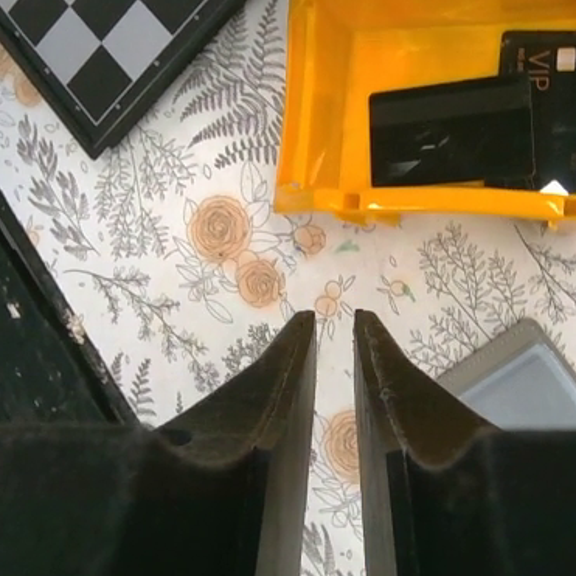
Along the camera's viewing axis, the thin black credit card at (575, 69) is 30.0 cm out.
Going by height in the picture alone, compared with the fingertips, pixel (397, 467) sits lower.
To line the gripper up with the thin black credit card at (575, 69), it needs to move 11.8 cm right.
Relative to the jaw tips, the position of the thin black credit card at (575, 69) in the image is higher.
